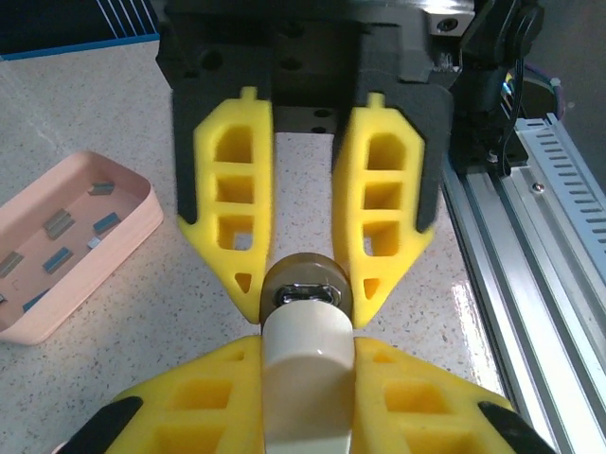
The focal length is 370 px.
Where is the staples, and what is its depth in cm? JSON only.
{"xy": [59, 225], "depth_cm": 38.7}
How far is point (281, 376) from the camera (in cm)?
7.4
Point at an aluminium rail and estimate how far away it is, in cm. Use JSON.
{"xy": [559, 246], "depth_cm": 30.8}
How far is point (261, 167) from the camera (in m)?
0.10
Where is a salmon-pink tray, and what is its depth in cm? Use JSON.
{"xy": [133, 222], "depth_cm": 33.8}
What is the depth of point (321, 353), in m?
0.07
